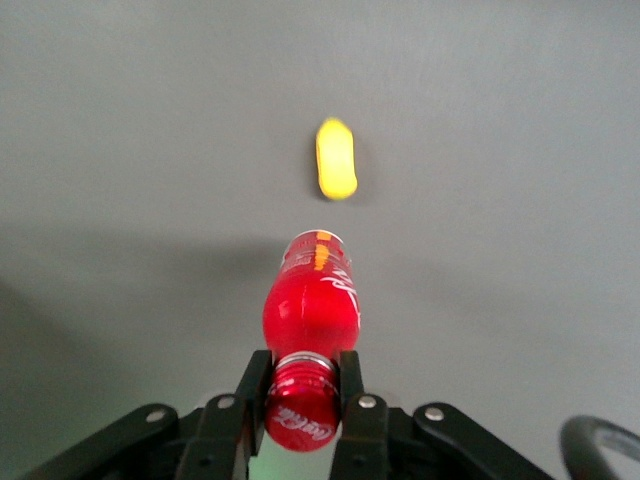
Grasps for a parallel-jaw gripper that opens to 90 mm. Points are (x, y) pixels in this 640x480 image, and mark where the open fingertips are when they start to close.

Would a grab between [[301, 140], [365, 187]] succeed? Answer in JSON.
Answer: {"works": true}

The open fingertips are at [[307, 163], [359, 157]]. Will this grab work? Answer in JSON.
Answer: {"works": true}

